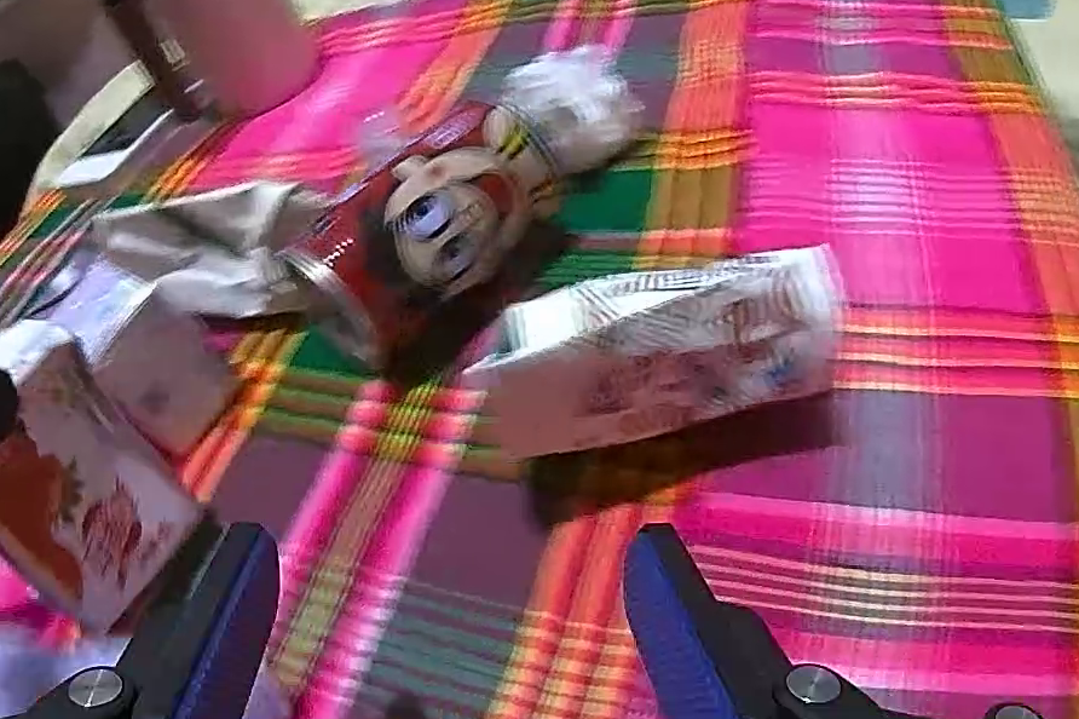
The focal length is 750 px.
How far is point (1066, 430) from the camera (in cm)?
13.9
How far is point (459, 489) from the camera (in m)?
0.197
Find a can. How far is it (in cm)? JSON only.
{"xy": [417, 233], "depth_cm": 21.6}
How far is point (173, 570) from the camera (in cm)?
20.0
